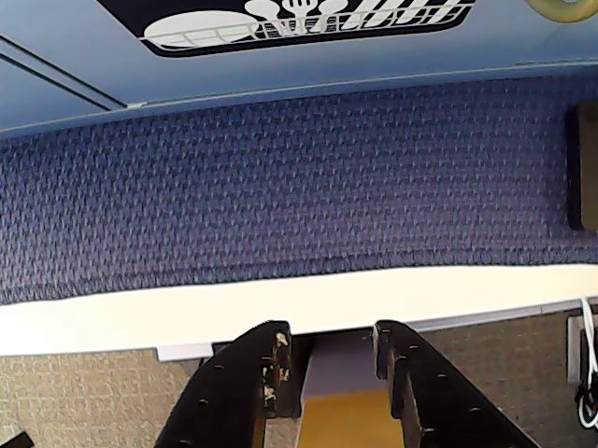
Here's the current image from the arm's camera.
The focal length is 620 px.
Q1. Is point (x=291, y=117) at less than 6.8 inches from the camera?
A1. No

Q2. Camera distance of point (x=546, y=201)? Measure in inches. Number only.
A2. 12.4

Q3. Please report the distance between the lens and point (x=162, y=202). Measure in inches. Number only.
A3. 12.4

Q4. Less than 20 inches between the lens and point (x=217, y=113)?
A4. Yes

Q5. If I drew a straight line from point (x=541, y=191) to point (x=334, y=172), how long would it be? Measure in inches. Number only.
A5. 4.3

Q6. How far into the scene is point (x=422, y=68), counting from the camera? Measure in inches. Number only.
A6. 11.4

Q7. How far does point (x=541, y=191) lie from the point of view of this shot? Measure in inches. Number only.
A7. 12.4

